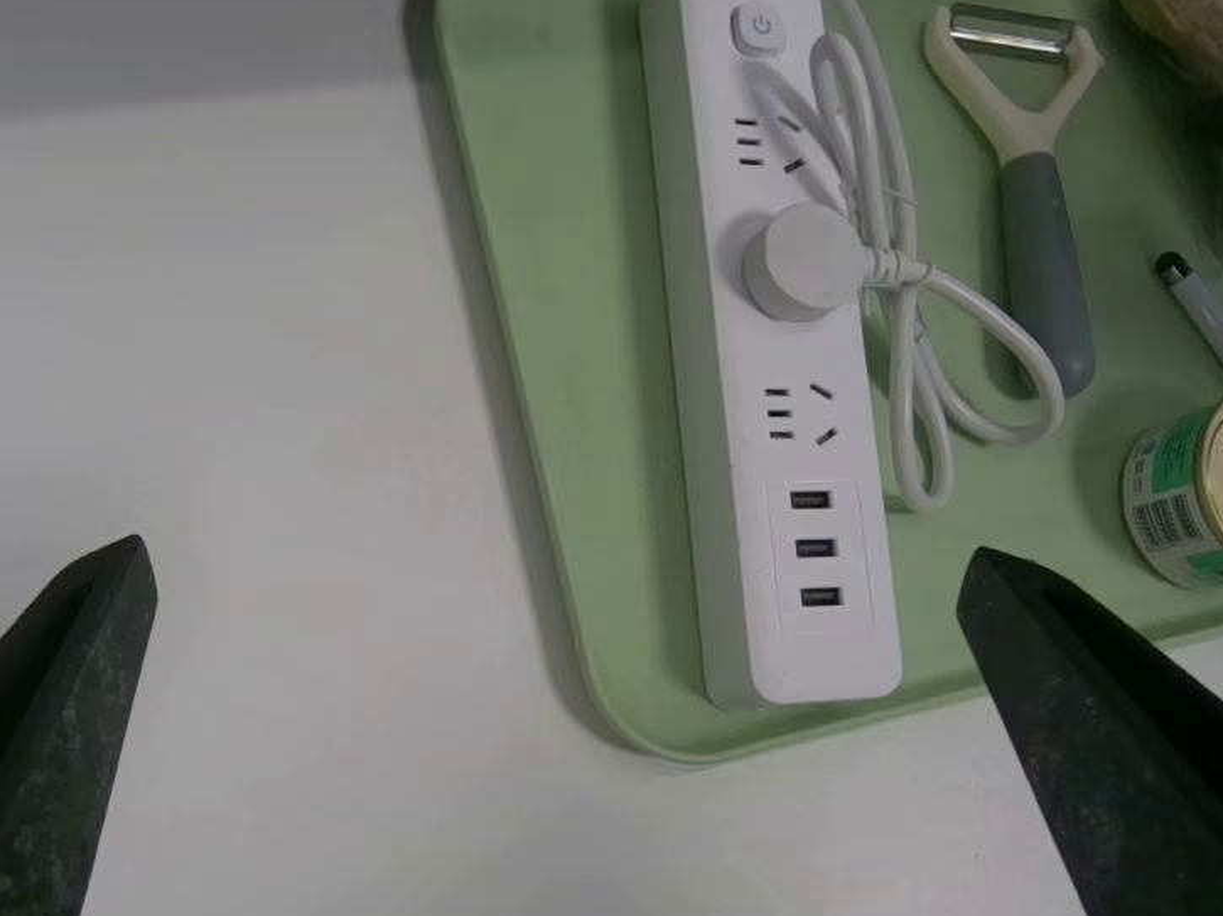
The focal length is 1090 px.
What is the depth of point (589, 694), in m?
0.313
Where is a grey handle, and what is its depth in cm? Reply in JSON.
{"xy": [1038, 225], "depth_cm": 36.0}
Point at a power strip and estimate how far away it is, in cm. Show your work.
Position in the image: (798, 621)
Edges: (673, 355), (861, 336)
Apparent size = √((861 - 673)² + (355 - 336)²) = 189 px
Real size ≈ 5.5 cm
Distance = focal length × real size / apparent size = 1090 × 5.5 / 189 = 31.7 cm
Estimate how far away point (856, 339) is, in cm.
32.0
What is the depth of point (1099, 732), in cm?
9.9
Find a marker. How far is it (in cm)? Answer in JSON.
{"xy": [1203, 309], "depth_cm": 38.4}
